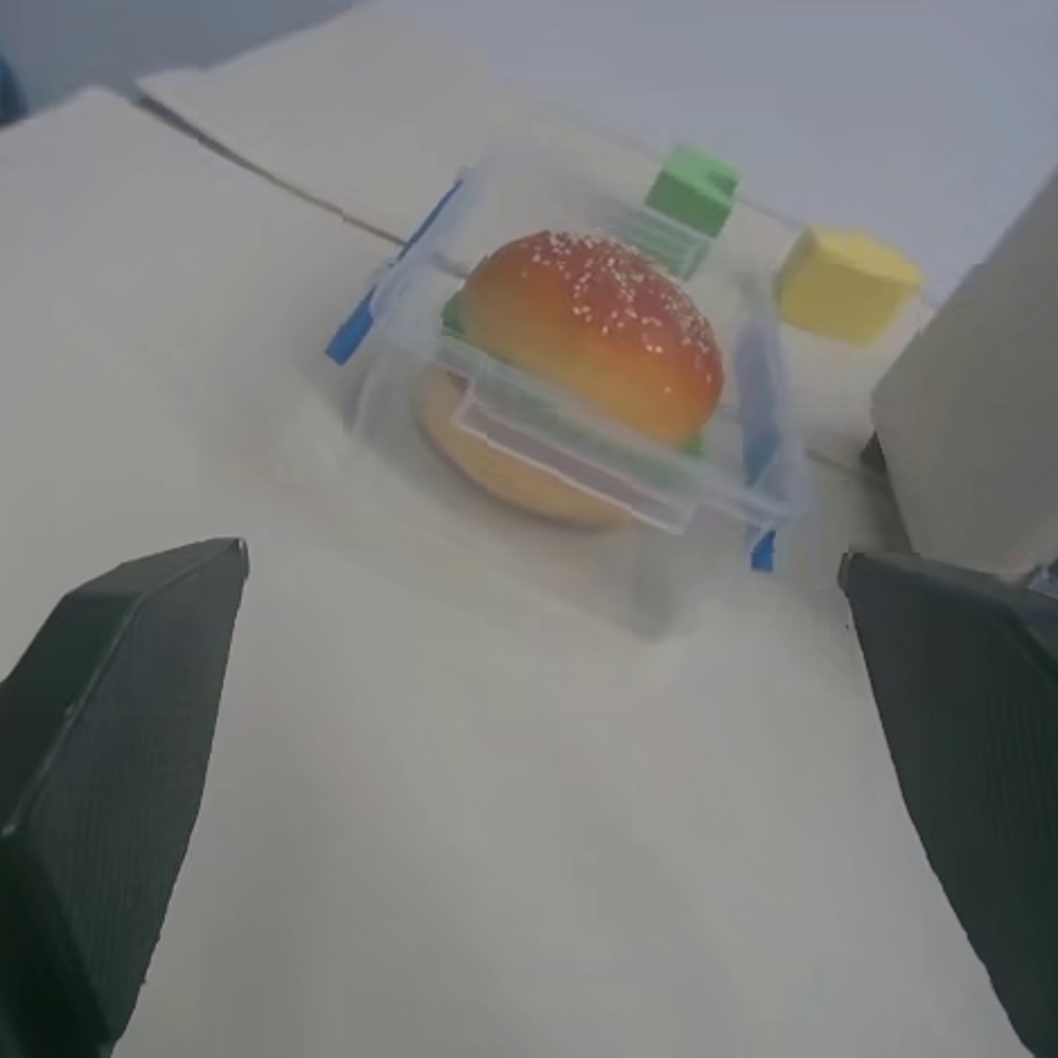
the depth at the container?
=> 10.4 inches
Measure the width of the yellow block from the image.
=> 2.9 inches
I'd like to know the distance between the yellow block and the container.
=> 12.0 inches
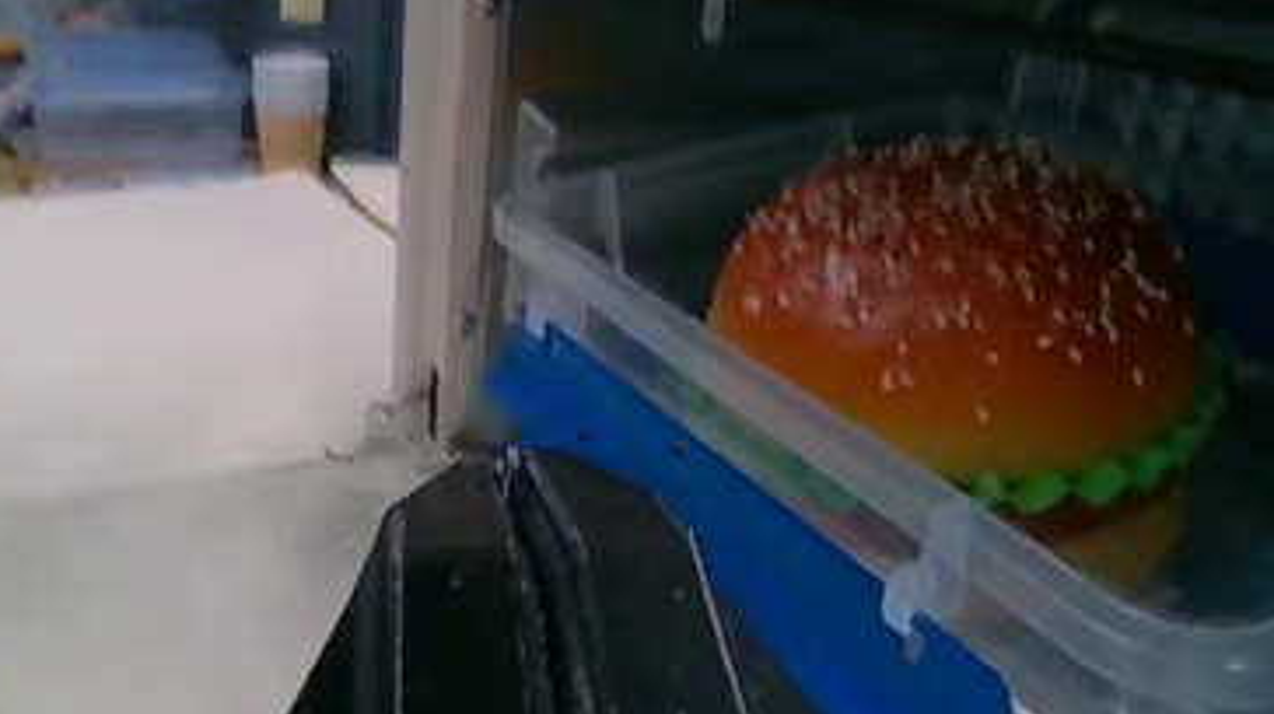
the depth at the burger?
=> 10.0 inches
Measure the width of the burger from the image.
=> 3.7 inches
